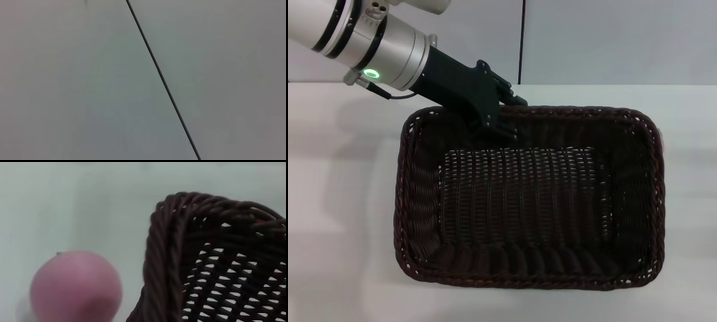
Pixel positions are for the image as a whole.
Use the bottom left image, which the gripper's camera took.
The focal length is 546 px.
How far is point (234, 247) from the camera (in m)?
0.326
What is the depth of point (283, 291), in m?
0.338
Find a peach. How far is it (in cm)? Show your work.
Position in the image: (76, 297)
Edge pixels: (32, 279), (114, 314)
Size in the image = √((114 − 32)² + (314 − 279)²) = 89 px
Actual size ≈ 6.2 cm
Depth = focal length × actual size ÷ size in the image = 546 × 6.2 ÷ 89 = 38.0 cm
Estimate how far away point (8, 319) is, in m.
0.415
